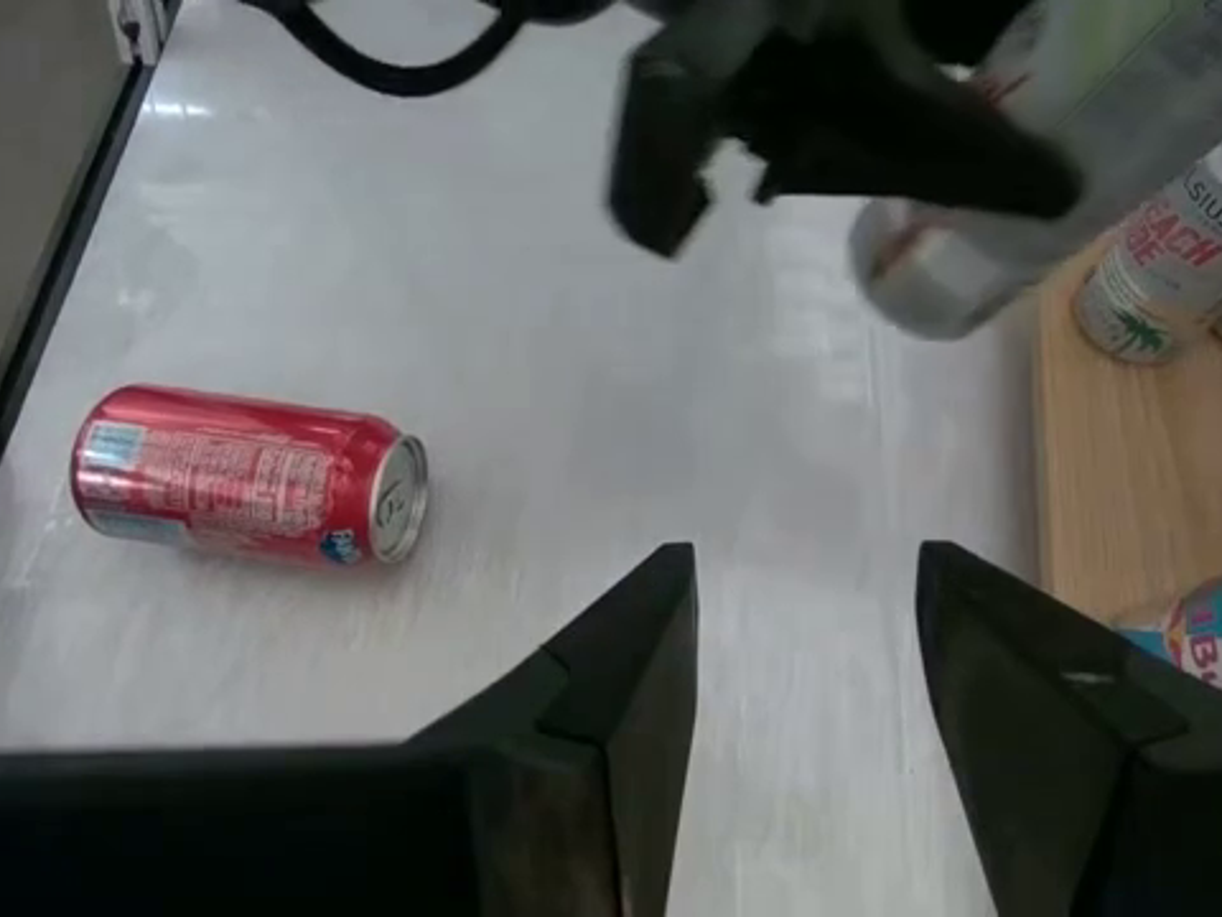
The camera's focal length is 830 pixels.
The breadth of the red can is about 6.0 cm.
